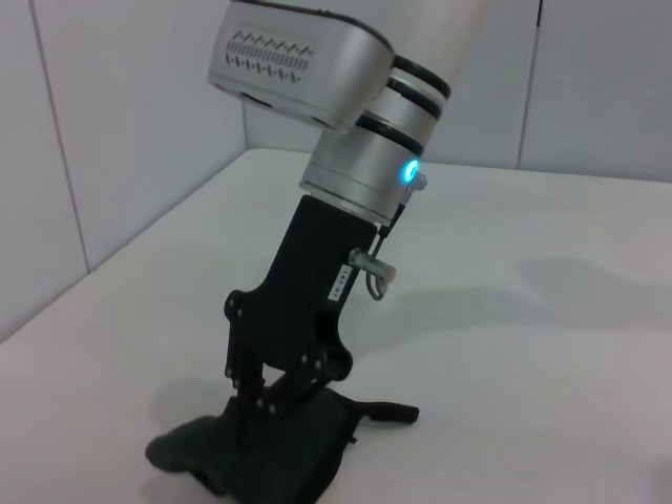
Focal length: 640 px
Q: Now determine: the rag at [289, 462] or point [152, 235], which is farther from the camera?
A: point [152, 235]
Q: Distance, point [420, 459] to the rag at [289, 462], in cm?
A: 9.4 centimeters
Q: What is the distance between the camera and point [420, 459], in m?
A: 0.423 meters
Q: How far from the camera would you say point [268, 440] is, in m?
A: 0.384 meters
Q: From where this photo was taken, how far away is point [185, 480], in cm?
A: 40.7 centimeters
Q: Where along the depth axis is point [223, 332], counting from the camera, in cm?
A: 54.7 centimeters
